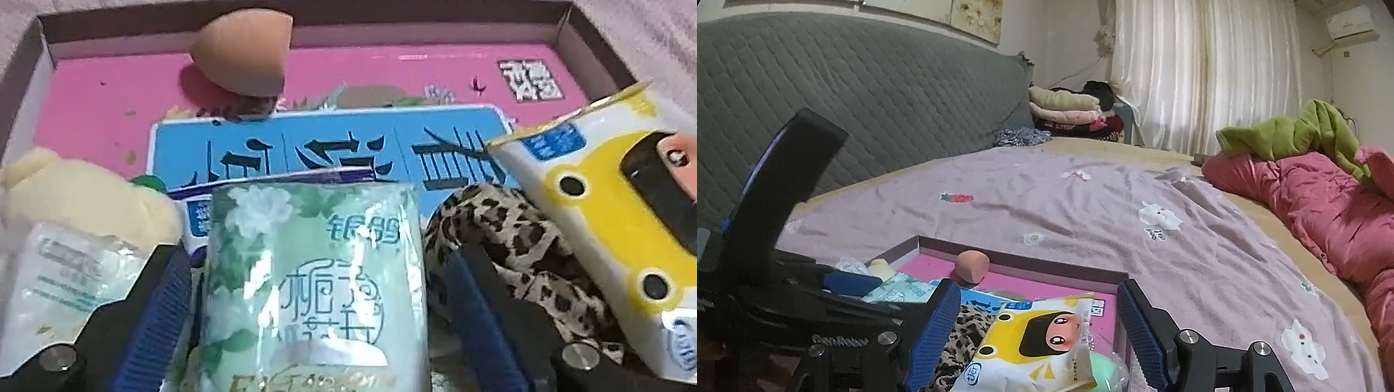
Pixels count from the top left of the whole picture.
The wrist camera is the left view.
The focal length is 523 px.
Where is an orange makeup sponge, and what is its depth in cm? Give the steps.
Position in the image: (240, 57)
Edge pixels: (233, 91), (246, 10)
Apparent span = √((246 − 233)² + (91 − 10)²) = 82 px
Real span ≈ 3.7 cm
Depth = focal length × real span / apparent span = 523 × 3.7 / 82 = 23.6 cm
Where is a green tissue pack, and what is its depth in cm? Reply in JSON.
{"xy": [316, 333], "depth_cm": 10.4}
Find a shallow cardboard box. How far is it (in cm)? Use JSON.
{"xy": [572, 23], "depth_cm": 27.9}
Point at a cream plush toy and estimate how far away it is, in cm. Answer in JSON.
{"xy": [75, 206], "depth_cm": 15.2}
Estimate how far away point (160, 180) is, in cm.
20.7
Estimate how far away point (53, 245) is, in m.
0.11
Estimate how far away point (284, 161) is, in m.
0.22
